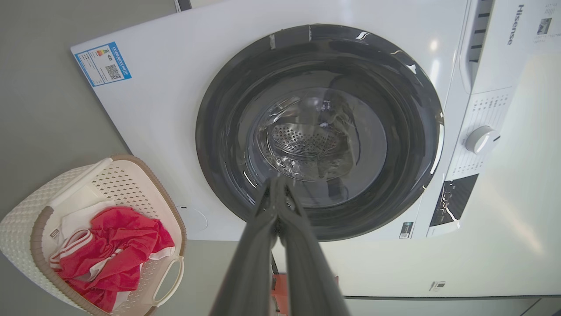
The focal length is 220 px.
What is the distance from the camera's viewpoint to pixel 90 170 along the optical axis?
0.341 meters

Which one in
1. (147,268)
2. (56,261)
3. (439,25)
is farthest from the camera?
(147,268)

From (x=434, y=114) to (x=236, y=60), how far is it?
0.341 meters

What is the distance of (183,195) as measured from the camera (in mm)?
605

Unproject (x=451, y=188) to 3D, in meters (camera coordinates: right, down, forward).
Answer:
(0.389, 0.084, 0.476)

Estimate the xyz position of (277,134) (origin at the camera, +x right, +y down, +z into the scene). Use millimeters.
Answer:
(-6, -39, 489)

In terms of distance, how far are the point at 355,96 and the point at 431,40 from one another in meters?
0.138

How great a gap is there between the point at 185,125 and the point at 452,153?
0.562m

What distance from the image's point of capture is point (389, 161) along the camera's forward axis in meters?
0.439

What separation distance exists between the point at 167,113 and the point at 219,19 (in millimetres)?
230

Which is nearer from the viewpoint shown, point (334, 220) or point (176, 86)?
point (176, 86)

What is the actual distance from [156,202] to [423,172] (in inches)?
22.46

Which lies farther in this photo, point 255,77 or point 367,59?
point 255,77

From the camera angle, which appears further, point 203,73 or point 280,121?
point 280,121

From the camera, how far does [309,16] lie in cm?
32.6

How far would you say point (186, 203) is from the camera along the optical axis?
0.625 meters

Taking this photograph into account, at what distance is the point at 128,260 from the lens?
16.73 inches

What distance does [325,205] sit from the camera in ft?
1.765

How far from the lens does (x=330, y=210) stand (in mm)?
532

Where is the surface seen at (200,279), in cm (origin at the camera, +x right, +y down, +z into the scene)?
(-31.0, 49.6, 82.3)

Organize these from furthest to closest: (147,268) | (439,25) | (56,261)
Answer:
(147,268), (56,261), (439,25)

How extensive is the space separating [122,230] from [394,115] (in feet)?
1.933

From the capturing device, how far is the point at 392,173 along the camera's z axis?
0.445 metres
